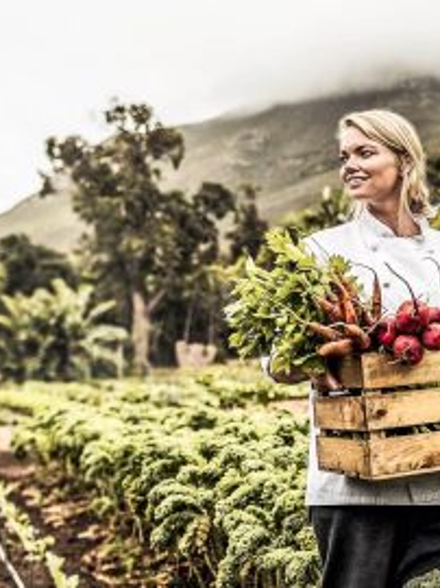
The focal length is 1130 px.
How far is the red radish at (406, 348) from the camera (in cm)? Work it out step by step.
Edges: (392, 350), (424, 350)
True span ≈ 7.3 cm
Span in pixels = 424 - 392 = 32 px
Depth = focal length × true span / span in pixels = 1130 × 7.3 / 32 = 257.8 cm
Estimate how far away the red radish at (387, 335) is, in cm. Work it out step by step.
Edges: (386, 318), (386, 349)
True span ≈ 7.2 cm
Span in pixels = 349 - 318 = 31 px
Depth = focal length × true span / span in pixels = 1130 × 7.2 / 31 = 262.5 cm
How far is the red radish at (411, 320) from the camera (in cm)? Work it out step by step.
Edges: (409, 300), (409, 334)
True span ≈ 7.9 cm
Span in pixels = 334 - 300 = 34 px
Depth = focal length × true span / span in pixels = 1130 × 7.9 / 34 = 262.6 cm
